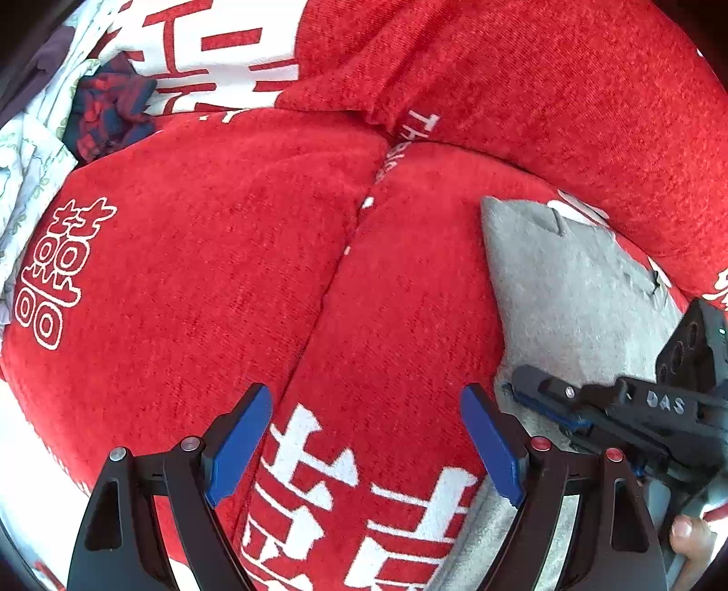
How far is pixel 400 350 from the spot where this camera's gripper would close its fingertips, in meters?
0.063

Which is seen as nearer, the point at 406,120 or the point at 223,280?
the point at 223,280

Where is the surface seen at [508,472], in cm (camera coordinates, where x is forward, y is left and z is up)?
(6.6, -4.3, -4.9)

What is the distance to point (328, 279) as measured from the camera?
22.0 centimetres

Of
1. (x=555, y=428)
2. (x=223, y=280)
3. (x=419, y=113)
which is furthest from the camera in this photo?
(x=419, y=113)

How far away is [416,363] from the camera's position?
0.184 meters

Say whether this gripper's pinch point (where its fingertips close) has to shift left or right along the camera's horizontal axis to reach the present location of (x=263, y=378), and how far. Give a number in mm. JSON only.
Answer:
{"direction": "left", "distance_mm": 71}

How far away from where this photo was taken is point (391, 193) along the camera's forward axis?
0.798ft

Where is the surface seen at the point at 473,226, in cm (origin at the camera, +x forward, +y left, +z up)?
(22.4, -9.4, 7.2)

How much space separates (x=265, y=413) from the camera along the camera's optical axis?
4.15 inches

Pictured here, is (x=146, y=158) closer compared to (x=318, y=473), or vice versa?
(x=318, y=473)

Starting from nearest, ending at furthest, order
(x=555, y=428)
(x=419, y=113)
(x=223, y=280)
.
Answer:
(x=555, y=428), (x=223, y=280), (x=419, y=113)

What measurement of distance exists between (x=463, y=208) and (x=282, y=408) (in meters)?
0.225

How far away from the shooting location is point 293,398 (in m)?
0.185

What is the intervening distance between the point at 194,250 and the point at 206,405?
0.386 feet

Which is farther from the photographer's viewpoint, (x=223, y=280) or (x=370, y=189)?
(x=370, y=189)

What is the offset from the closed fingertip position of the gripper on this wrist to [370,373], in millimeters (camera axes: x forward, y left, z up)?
(54, -3, -8)

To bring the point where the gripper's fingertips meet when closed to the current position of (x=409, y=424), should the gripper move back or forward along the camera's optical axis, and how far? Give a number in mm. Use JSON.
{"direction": "forward", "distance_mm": 37}

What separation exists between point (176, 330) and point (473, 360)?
214 mm

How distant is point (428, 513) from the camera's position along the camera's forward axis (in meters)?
0.144

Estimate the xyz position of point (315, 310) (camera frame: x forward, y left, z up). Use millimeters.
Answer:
(211, 38, -1)

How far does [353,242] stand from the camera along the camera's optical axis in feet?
0.769

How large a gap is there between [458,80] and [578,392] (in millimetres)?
269

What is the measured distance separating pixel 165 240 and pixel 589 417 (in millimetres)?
322

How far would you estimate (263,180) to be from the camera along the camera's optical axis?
0.706ft

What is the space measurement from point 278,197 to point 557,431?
10.88 inches

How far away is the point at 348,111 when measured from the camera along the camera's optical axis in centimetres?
25.6
